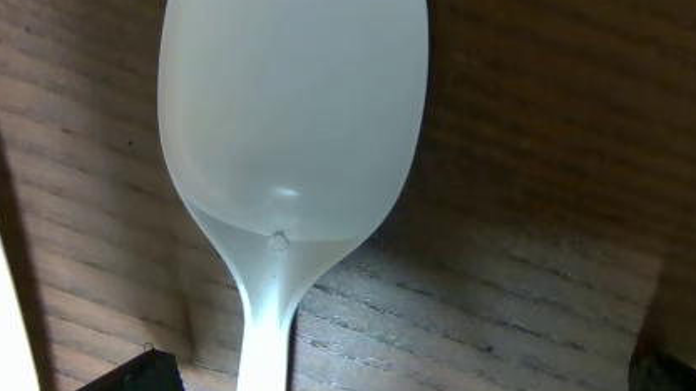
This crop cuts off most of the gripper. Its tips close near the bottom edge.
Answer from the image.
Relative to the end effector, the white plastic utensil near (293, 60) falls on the left.
